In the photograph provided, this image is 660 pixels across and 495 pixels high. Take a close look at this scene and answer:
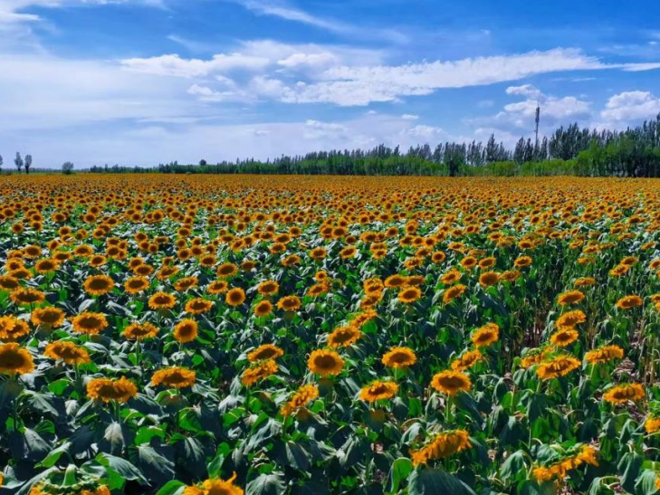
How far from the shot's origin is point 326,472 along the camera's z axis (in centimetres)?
309

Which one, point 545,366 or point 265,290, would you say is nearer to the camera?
point 545,366

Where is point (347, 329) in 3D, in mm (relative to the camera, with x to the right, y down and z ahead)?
(105, 521, 3937)

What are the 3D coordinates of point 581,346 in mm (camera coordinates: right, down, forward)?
(2631, 1038, 6712)

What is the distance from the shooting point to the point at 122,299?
6445mm

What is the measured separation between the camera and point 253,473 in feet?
9.07

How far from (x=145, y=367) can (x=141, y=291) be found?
1.88 meters

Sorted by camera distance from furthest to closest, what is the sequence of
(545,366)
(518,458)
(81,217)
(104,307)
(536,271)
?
(81,217) > (536,271) > (104,307) > (545,366) > (518,458)

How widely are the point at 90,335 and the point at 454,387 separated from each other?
2498 mm

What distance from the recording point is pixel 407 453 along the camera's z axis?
128 inches

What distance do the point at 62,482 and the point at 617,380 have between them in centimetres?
588

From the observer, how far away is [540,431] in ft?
10.7

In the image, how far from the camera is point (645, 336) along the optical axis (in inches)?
268

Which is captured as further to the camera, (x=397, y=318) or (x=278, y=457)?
(x=397, y=318)

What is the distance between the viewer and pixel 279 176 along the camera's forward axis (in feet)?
194

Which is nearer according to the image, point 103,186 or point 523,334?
point 523,334

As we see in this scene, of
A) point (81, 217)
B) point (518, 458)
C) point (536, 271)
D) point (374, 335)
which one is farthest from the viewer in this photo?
point (81, 217)

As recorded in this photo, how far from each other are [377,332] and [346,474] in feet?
6.72

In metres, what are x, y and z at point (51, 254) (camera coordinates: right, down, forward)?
(-3.54, 0.09, 7.67)

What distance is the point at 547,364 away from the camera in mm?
3388

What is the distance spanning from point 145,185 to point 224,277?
25.2 metres

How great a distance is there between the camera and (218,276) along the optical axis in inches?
267

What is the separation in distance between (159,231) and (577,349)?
7.14 metres
